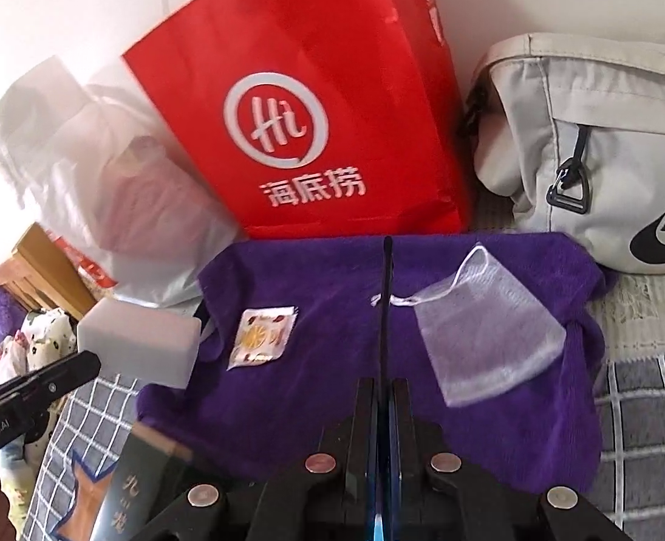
[INFO] farther from viewpoint point (470, 47) vs point (512, 8): Point (470, 47).
[INFO] distance camera to point (364, 285): 32.5 centimetres.
[INFO] point (639, 71) depth: 14.6 centimetres.
[INFO] measured depth of point (647, 135): 16.0 centimetres.
